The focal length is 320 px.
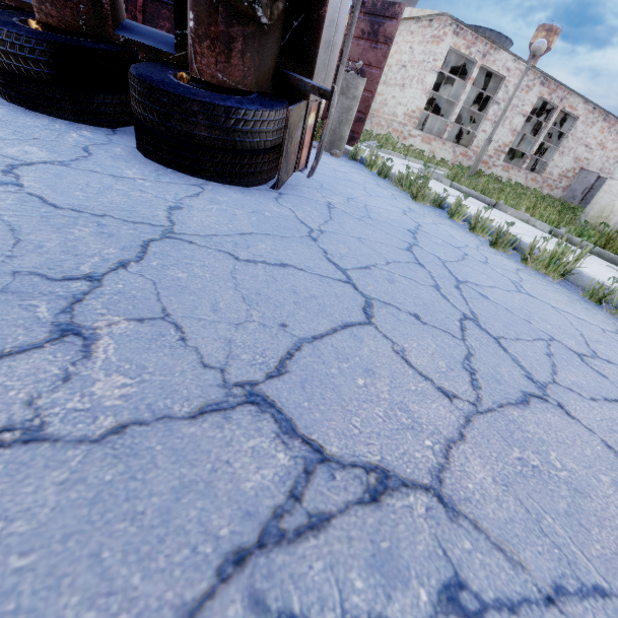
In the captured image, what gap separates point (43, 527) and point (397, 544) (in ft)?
2.33

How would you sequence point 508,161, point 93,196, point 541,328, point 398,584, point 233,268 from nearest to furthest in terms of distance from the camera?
point 398,584, point 233,268, point 93,196, point 541,328, point 508,161

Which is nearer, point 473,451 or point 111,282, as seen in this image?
point 473,451

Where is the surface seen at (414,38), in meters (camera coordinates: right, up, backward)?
(4.62, 11.90, -14.46)

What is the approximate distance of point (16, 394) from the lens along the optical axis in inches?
29.7

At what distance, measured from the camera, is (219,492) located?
0.71 metres

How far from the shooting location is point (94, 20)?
9.36 feet

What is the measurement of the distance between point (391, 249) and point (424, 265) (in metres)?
0.29

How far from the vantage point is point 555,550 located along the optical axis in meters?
0.84

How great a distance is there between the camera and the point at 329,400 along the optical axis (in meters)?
1.04

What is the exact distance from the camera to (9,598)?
49 cm

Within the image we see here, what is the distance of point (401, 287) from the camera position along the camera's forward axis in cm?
199

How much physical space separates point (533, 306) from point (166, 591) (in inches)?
107

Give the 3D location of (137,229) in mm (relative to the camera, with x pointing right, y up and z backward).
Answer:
(-850, 391, -1602)

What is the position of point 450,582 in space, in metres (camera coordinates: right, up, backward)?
(0.30, -0.59, -0.70)

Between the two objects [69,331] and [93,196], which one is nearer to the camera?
[69,331]

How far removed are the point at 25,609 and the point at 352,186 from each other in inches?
181

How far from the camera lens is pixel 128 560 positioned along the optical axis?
0.57m

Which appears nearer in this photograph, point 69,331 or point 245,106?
point 69,331

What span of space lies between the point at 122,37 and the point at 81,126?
0.86 meters

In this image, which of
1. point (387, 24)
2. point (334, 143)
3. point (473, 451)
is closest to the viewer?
point (473, 451)

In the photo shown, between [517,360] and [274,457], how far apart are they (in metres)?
1.41

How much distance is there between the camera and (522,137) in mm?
21512
